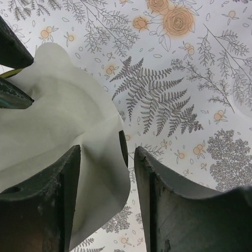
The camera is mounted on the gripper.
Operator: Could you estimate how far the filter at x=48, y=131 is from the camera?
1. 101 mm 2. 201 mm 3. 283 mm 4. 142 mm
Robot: 4
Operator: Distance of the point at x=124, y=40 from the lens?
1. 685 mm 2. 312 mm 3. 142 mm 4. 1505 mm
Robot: 2
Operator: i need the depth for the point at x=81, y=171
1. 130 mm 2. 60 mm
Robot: 1
